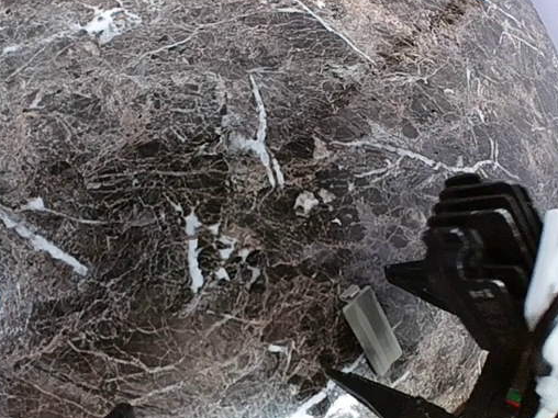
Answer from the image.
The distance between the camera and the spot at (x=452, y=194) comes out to 10.0 cm.
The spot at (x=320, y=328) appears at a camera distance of 20.2 cm.
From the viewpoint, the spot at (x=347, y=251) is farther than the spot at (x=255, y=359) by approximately 3.7 cm.
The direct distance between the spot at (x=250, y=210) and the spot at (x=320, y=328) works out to 7.6 cm.
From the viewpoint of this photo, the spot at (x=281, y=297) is 19.6 cm away.
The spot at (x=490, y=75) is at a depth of 34.9 cm.
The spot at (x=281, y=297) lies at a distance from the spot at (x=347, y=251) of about 5.1 cm.
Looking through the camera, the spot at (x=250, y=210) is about 20.0 cm away.
